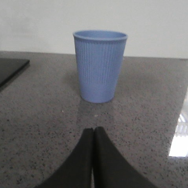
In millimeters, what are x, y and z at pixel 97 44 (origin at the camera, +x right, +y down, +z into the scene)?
(4, -65, 252)

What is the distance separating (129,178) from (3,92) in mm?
316

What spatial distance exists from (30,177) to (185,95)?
0.295 m

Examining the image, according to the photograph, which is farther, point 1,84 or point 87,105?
point 1,84

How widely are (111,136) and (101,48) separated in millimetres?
114

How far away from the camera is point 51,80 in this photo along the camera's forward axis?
39.0 centimetres

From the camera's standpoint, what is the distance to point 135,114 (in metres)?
0.286

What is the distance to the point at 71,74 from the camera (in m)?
0.428

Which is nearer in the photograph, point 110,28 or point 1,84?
point 1,84

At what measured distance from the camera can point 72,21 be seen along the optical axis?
20.91 inches

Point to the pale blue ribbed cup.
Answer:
(99,66)

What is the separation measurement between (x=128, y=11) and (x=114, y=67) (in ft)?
1.017

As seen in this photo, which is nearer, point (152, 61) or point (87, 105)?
point (87, 105)

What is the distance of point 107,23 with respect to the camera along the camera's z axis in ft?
1.745

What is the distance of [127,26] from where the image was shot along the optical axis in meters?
0.536

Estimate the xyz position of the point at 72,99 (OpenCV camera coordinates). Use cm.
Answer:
(-3.5, 0.9, 31.8)

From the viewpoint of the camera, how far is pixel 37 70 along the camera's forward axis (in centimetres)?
43.9

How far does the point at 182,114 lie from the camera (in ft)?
0.966
